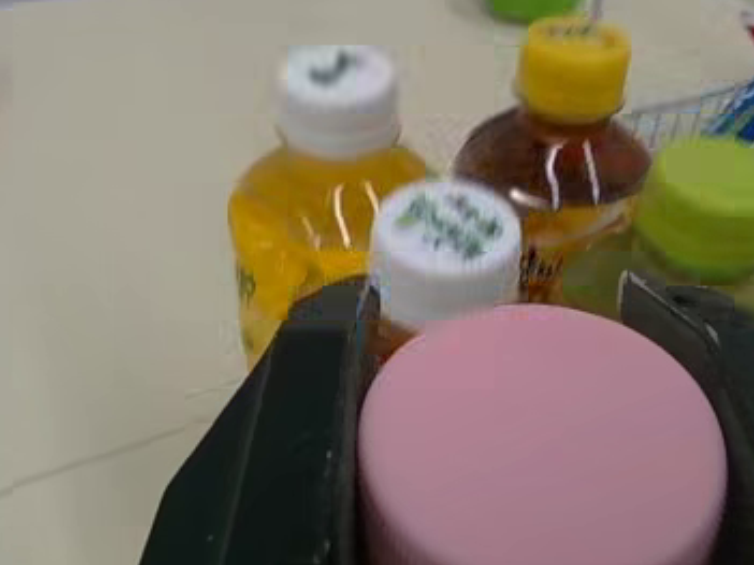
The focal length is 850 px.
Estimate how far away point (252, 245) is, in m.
0.226
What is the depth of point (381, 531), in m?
0.067
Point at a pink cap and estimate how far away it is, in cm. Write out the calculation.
Location: (542, 454)
Opposite edges: (364, 509), (720, 509)
Apparent size = 720 - 364 = 356 px
Physical size ≈ 2.8 cm
Depth = focal length * physical size / apparent size = 850 * 2.8 / 356 = 6.7 cm
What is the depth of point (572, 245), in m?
0.234
